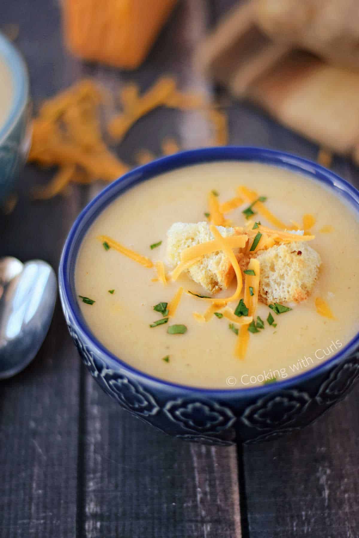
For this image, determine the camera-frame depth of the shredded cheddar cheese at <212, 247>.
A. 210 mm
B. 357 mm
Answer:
B.
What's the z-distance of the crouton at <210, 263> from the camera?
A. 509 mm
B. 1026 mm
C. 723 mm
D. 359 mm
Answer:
D.
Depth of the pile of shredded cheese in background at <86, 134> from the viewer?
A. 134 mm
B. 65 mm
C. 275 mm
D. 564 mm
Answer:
D.
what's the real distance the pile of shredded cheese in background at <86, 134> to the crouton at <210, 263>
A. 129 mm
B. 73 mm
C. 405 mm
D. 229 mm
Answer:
D.
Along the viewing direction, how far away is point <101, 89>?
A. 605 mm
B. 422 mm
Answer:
A.
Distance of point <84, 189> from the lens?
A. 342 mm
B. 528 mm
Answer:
B.
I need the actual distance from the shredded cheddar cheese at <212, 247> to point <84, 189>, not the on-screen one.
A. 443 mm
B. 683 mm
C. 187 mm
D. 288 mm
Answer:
C.
